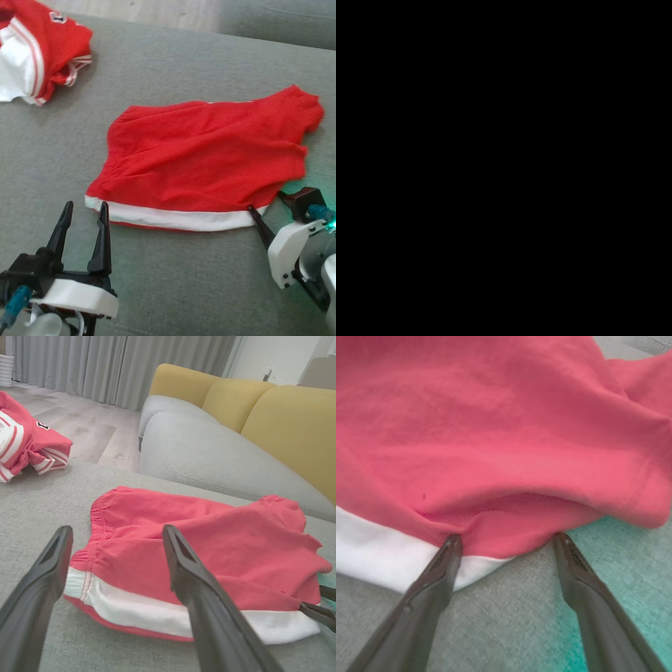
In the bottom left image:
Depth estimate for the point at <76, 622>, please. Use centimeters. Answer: 15.9
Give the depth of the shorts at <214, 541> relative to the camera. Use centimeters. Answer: 25.1
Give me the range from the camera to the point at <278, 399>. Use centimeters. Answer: 139.6
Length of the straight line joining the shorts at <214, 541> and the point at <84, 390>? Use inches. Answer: 149.4
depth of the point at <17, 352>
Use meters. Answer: 2.980
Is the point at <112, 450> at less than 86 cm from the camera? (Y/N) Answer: N
